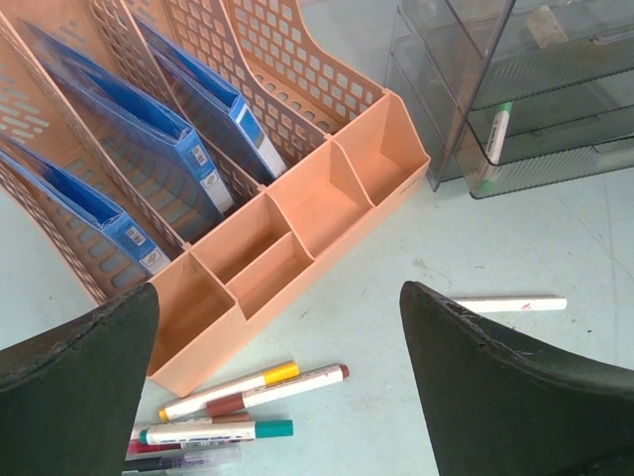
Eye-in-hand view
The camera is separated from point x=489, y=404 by 8.9 cm.
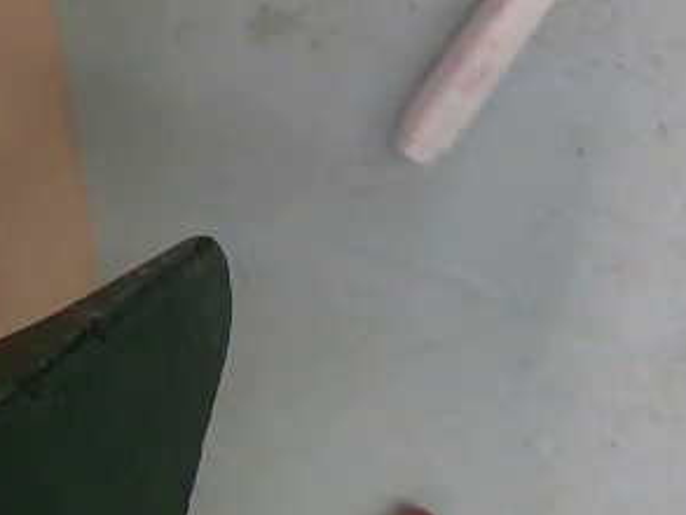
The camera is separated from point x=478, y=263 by 24.1 cm.
